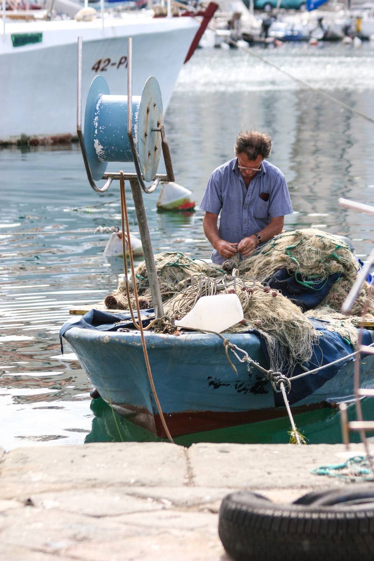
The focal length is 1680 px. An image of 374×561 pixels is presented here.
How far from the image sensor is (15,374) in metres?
12.5

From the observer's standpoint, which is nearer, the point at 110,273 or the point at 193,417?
the point at 193,417

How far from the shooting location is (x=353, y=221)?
80.6ft

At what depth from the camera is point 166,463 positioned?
7.45 meters

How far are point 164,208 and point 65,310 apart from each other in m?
11.6

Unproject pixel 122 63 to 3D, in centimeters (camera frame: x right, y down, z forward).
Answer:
(-175, -584, 4534)

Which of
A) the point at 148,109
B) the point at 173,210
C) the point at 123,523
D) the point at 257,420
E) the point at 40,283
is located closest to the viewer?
the point at 123,523

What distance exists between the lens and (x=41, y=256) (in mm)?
20625

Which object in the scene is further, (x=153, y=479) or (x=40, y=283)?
(x=40, y=283)

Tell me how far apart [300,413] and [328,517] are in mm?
5625

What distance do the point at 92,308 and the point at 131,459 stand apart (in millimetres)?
4209

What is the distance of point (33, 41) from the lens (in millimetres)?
40875

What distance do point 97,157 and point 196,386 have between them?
1.56 meters

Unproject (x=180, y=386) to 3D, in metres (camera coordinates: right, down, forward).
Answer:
(-0.04, 0.62, 9.86)

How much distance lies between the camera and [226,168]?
12617 mm

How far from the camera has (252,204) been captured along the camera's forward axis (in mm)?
12648

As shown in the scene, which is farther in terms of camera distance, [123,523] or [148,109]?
[148,109]

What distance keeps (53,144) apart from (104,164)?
36.5 metres

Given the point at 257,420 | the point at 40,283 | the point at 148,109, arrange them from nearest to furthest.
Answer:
the point at 148,109 → the point at 257,420 → the point at 40,283

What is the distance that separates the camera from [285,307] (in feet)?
33.6

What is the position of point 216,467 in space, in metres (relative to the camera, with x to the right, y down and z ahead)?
(0.13, 0.81, 7.32)

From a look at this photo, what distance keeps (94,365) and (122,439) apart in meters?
0.64

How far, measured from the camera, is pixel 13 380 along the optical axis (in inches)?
484
